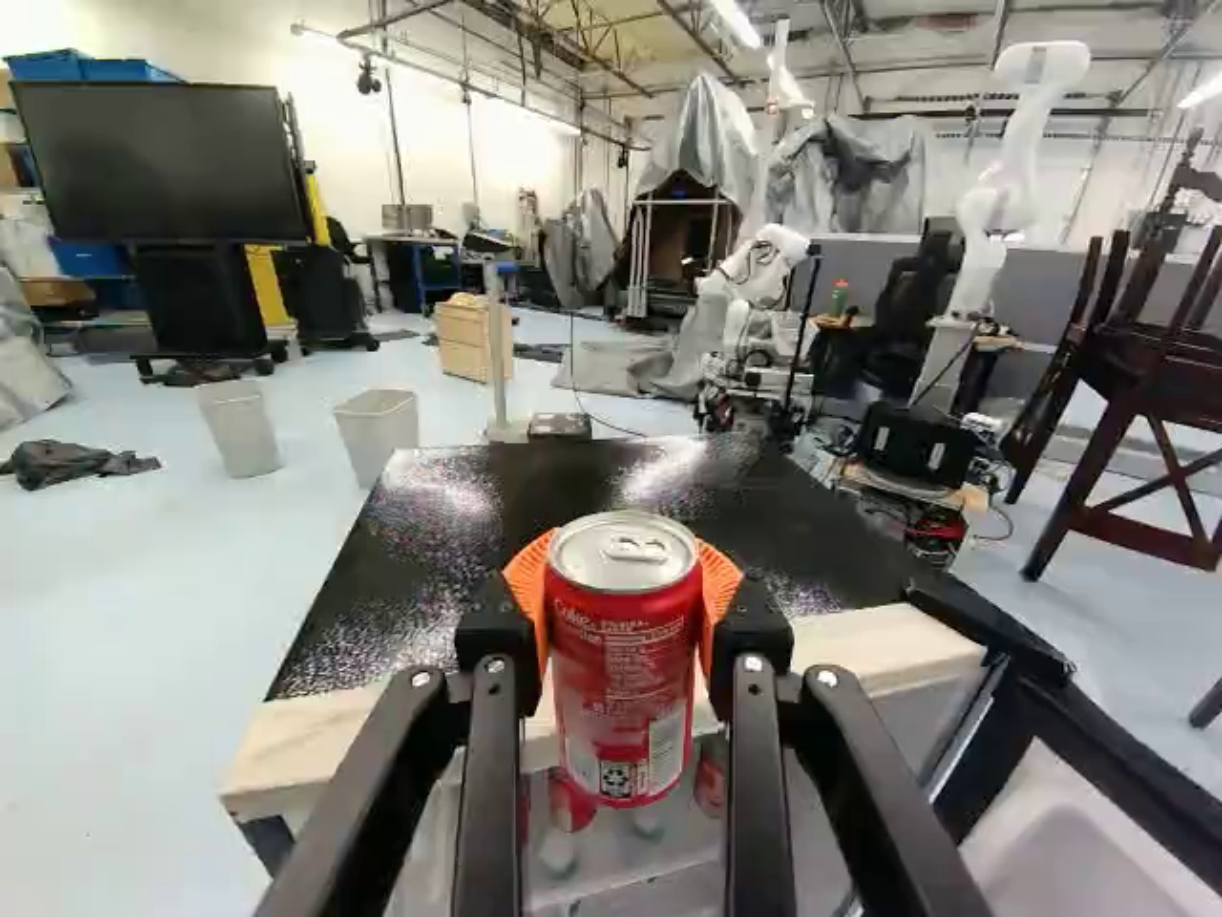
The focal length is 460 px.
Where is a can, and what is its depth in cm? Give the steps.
Position in the image: (625, 721)
Edges: (623, 511), (623, 807)
Span in the image = 807 - 511 = 296 px
True span ≈ 11.1 cm
Distance = focal length · true span / span in the image = 460 · 11.1 / 296 = 17.2 cm
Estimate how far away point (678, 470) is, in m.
0.519
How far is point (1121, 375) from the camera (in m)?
1.399
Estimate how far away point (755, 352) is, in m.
2.465
